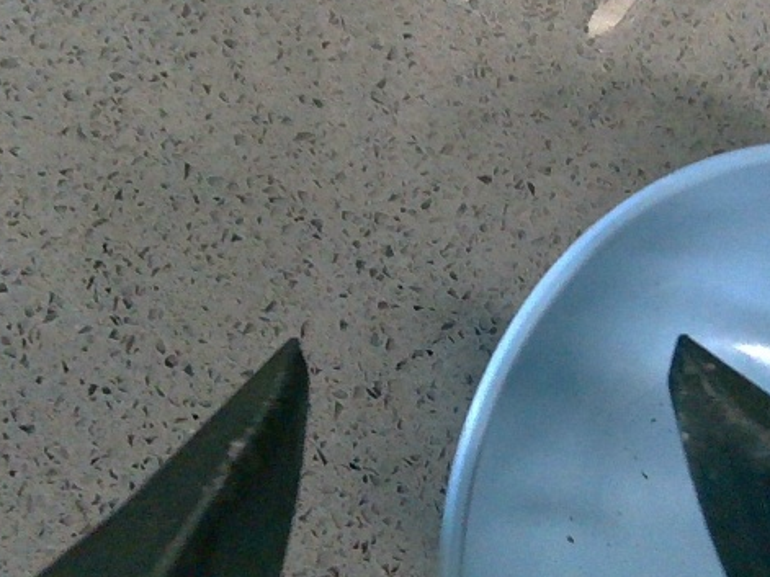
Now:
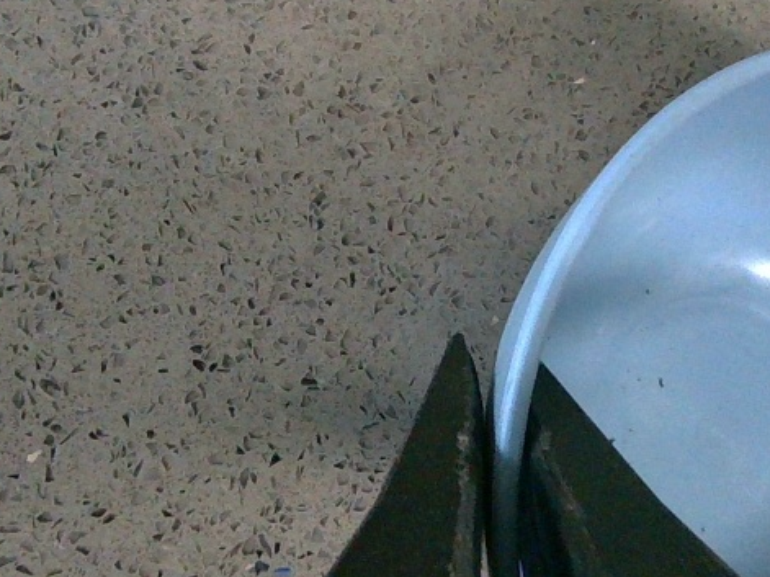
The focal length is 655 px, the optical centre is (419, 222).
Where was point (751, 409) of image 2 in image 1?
out of view
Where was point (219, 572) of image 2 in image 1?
out of view
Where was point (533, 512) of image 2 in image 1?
on the gripper
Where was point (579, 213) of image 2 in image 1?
moved
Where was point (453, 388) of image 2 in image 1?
on the gripper
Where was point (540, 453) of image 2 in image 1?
on the gripper
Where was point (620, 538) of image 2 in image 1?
on the gripper
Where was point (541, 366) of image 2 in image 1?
on the gripper
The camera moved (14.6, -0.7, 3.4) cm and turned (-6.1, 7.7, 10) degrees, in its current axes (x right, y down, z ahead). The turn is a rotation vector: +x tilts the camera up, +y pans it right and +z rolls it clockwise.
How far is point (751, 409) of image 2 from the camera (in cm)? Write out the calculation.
Same point in image 1: out of view, so can't triangulate
Depth by eye ~ 13.8 cm
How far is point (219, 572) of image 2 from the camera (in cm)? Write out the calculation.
Same point in image 1: out of view, so can't triangulate
Depth by eye ~ 12.8 cm
